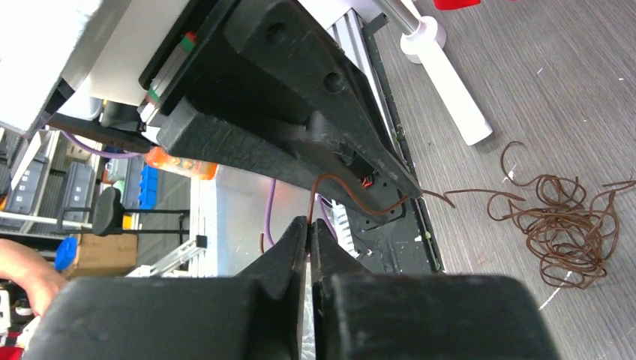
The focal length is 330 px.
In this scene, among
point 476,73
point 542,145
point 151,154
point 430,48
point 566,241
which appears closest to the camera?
point 566,241

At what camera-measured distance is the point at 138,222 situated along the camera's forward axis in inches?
122.16

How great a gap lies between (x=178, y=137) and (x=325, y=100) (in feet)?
0.18

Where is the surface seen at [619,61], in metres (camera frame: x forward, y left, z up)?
(0.308, -0.292, 0.117)

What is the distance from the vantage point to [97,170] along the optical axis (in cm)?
348.3

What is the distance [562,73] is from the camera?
13.27 inches

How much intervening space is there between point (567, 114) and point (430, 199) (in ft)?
0.54

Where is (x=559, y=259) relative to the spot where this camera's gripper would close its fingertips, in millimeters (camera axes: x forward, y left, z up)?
(153, -234, -53)

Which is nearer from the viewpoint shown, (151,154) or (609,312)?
(609,312)

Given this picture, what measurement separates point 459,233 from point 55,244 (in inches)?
147.96

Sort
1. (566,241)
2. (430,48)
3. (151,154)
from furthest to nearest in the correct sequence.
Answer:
1. (151,154)
2. (430,48)
3. (566,241)

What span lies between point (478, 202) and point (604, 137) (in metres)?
0.12

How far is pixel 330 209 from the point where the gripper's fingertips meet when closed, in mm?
366

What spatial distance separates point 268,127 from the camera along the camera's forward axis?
0.15 metres

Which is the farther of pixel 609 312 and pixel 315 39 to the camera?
pixel 609 312

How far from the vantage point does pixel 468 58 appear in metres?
0.42

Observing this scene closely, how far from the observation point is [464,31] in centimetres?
42.9

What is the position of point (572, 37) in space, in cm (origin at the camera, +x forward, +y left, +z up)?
(33.9, -27.4, 15.5)

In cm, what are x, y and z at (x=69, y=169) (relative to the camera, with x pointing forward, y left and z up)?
(329.9, 251.5, 15.3)

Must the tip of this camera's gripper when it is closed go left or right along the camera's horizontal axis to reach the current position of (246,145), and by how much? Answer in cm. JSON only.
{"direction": "left", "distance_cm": 2.4}

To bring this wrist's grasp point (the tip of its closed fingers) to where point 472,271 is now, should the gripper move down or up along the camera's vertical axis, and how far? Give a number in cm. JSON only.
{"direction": "down", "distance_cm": 7.8}

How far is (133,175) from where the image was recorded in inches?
132.46

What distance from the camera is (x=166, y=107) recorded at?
0.12 meters

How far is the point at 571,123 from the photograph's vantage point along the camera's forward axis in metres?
0.32

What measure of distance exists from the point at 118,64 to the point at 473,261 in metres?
0.37

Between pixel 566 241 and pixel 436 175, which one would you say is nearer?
pixel 566 241

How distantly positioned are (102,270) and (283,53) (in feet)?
10.93
